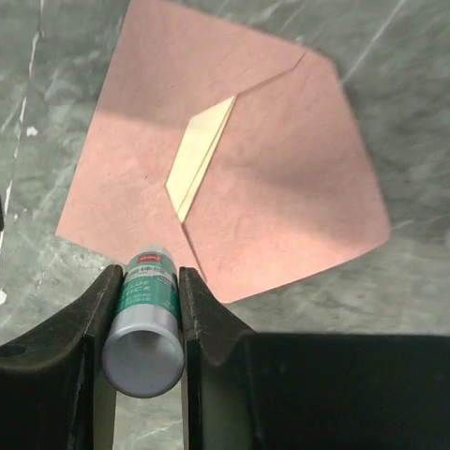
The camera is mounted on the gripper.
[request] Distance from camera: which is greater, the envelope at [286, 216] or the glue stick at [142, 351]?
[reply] the envelope
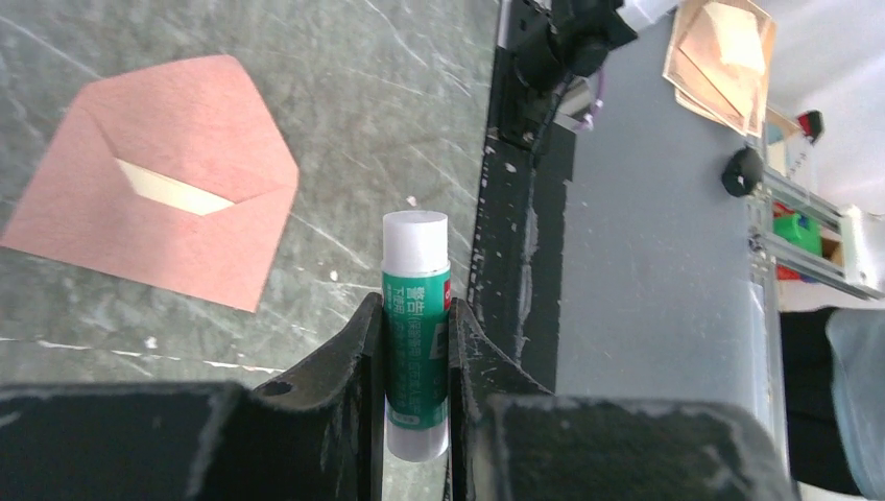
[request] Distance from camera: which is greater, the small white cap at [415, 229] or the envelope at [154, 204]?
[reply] the envelope
